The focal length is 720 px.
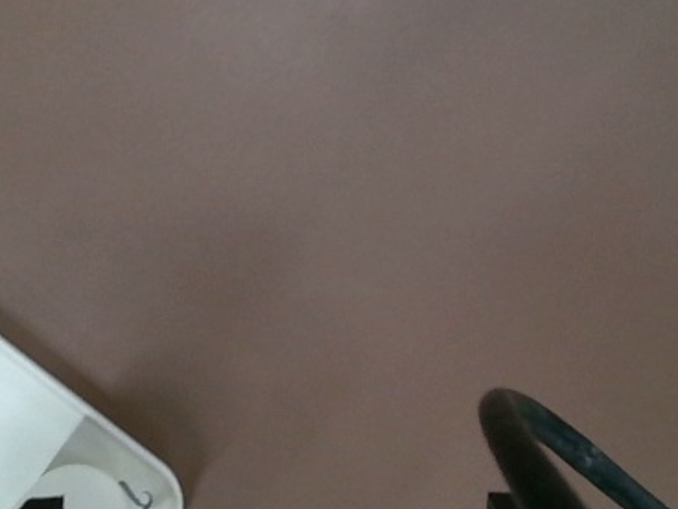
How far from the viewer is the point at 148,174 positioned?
1.302 feet

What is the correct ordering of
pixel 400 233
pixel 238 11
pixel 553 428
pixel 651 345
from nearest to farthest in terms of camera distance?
pixel 553 428, pixel 238 11, pixel 400 233, pixel 651 345

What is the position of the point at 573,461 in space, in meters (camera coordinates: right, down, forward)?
(0.056, 0.050, 0.172)

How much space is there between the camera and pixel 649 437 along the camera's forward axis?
47.6 cm

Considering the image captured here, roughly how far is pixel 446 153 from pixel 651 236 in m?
0.145

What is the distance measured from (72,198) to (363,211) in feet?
0.541

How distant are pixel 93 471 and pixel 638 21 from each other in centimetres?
42.0

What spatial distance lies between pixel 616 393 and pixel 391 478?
0.156 meters

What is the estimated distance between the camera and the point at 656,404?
0.473 meters

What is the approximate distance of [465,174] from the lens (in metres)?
0.426

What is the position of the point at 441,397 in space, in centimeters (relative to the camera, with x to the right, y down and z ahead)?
(6.4, 8.9, 44.8)

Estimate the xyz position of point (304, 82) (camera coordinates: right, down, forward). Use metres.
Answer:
(-0.019, -0.098, 0.402)

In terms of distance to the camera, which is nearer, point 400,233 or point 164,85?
point 164,85

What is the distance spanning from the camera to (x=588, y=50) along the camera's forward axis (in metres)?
0.425

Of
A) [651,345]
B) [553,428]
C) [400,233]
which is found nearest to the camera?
[553,428]

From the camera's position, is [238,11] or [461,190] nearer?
[238,11]

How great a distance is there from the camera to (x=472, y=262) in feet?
1.430

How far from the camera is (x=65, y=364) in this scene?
0.407m

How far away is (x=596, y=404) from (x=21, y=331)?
0.357 metres

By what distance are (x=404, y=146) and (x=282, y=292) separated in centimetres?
11.1

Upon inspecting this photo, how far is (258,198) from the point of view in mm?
409

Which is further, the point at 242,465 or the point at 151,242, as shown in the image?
the point at 242,465

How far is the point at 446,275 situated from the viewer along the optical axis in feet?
1.426
